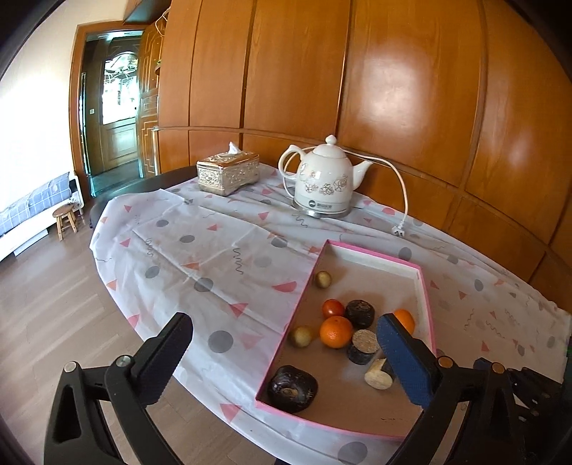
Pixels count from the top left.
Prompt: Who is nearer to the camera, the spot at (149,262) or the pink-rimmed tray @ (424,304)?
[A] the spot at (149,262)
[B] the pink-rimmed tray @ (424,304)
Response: [B]

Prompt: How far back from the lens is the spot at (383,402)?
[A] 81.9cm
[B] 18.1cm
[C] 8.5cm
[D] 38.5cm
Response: [B]

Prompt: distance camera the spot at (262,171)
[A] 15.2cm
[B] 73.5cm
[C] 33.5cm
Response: [B]

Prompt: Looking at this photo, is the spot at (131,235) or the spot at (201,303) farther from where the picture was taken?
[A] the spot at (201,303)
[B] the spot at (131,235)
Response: [B]

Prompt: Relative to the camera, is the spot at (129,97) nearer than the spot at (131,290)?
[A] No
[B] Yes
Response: [A]

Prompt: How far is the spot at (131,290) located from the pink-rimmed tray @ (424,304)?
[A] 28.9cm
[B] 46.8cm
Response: [B]

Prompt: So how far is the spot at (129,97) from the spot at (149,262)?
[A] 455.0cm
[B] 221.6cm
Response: [A]

